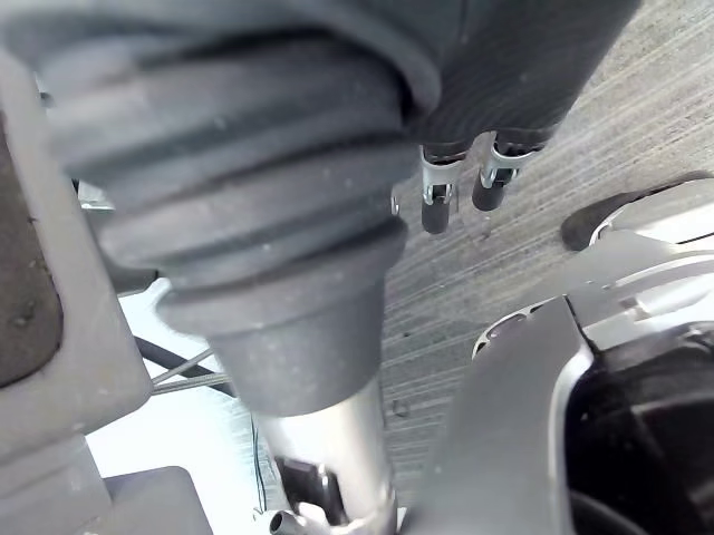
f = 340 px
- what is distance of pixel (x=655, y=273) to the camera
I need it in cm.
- The depth is 12.1 centimetres.
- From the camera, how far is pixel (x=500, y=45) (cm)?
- Pixel (x=500, y=45) sits about 6.0 centimetres away.
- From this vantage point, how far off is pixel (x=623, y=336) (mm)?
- Roughly 105 millimetres from the viewpoint.
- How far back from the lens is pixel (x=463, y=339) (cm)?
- About 63.8 centimetres.
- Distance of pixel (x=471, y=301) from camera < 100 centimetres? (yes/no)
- Yes
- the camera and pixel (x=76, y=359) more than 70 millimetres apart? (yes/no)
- Yes
